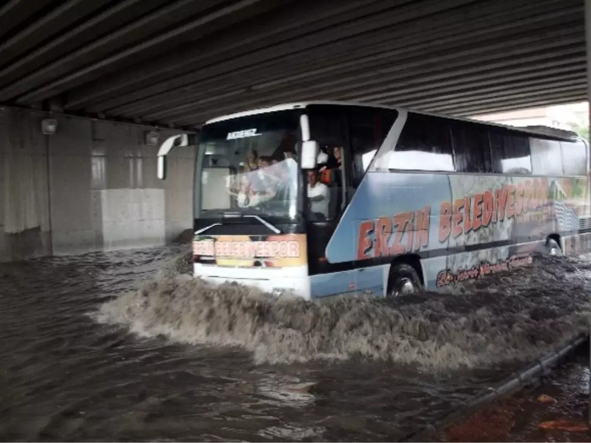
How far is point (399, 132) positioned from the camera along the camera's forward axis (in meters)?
8.49

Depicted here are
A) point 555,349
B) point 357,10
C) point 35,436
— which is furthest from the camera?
point 357,10

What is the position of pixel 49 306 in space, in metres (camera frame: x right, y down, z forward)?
(-4.55, 1.58, 9.79)

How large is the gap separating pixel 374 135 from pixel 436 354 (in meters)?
3.53

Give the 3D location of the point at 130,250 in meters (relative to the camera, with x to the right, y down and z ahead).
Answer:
(-6.16, 1.08, 19.78)

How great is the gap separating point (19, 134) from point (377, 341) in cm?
1499

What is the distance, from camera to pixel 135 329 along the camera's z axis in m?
7.78

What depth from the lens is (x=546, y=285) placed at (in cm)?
1020

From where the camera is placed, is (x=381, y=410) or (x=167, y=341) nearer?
(x=381, y=410)

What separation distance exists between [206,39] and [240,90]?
4437 millimetres

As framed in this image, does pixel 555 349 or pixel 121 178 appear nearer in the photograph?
pixel 555 349

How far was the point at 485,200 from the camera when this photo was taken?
10.2 metres

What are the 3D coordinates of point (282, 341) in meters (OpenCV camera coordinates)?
(-0.16, 1.48, 6.48)

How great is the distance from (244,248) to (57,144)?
12967 millimetres

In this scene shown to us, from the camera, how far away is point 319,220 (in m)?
7.23

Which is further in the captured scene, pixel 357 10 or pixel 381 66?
pixel 381 66

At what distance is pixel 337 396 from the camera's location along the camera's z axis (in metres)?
5.01

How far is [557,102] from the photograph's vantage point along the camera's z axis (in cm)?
1905

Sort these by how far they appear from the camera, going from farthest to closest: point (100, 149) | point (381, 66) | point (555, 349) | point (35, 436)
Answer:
1. point (100, 149)
2. point (381, 66)
3. point (555, 349)
4. point (35, 436)

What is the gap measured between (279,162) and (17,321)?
16.5 ft

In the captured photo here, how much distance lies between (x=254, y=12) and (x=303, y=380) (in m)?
7.44

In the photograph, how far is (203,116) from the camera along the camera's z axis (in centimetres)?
2124

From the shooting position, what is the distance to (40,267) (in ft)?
50.4
